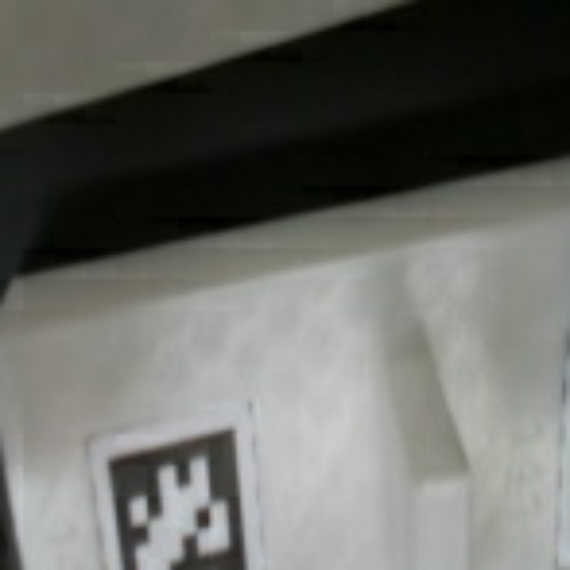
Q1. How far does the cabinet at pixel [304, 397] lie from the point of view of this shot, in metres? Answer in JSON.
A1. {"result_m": 0.095}

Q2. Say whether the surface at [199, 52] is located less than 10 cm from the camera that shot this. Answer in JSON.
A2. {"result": true}

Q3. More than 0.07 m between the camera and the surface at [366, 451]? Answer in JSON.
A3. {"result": true}

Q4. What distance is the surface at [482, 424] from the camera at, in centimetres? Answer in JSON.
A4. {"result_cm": 9.8}

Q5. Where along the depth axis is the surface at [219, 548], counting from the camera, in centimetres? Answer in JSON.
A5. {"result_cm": 10.0}

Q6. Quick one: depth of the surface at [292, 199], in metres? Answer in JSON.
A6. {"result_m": 0.101}

